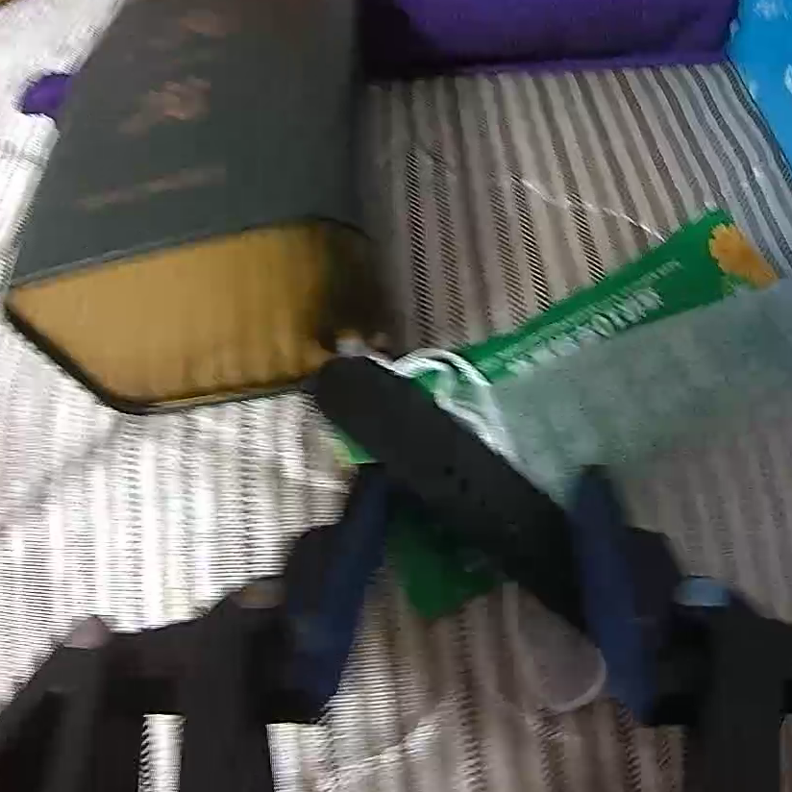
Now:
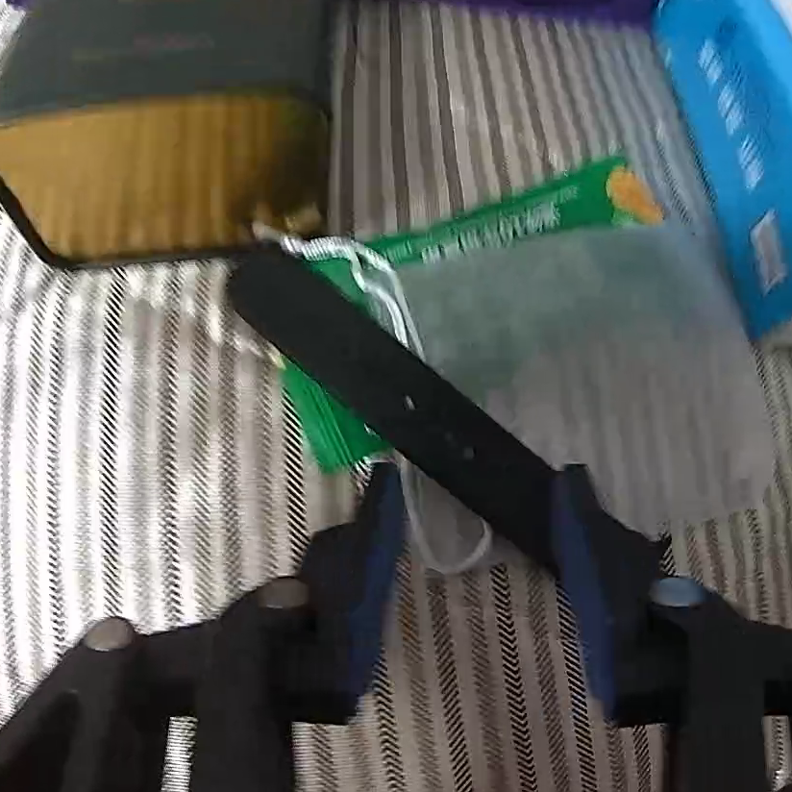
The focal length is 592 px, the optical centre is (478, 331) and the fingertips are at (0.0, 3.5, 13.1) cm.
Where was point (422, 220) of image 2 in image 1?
[509, 323]
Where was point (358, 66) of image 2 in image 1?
[419, 159]
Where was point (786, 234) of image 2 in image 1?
out of view
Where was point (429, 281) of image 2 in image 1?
[523, 394]
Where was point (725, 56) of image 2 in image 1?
out of view
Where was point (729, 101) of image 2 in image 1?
out of view
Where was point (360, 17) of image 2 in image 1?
[415, 103]
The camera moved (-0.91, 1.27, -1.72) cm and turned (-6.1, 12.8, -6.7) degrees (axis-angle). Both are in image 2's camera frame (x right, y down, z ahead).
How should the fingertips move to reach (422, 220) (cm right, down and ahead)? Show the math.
Same point in image 1: (509, 323)
Lens distortion: small
Without the rotation = (509, 323) rotated by (6.1, -12.8, 6.7) degrees = (380, 255)
Parallax in x = 380 − 422 = -42 px
Pixels from centre = 380 − 478 = -98 px
Depth = (focal length × move right − pixels from centre × move ahead) / parallax = (592 × (-0.91) − (-98) × (-1.72)) / (-42) = (-538.72 − 168.56) / (-42) = -707.28 / (-42) = 16.8 cm
Right of the camera = (x − centre x) × depth / focal length = (422 − 478) × 16.8 / 592 = -1.6 cm
Down from the camera = (y − centre y) × depth / focal length = (220 − 331) × 16.8 / 592 = -3.2 cm
From the fingertips = (right, down, depth) − fingertips = (-1.6, -3.2, 16.8) − (0.0, 3.5, 13.1) = (-1.6, -6.7, 3.7) cm
Is that point where the fingertips would close? no
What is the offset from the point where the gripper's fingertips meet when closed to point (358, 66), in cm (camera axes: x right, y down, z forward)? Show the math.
Same point in image 1: (419, 159)
Lens distortion: too large to triangulate
Depth by eye ≈ 18.4 cm
Right of the camera ≈ -4.0 cm
Down from the camera ≈ -9.0 cm
From the fingertips = (right, down, depth) − fingertips = (-4.0, -9.0, 18.4) − (0.0, 3.5, 13.1) = (-4.0, -12.5, 5.3) cm
Is that point where the fingertips would close? no
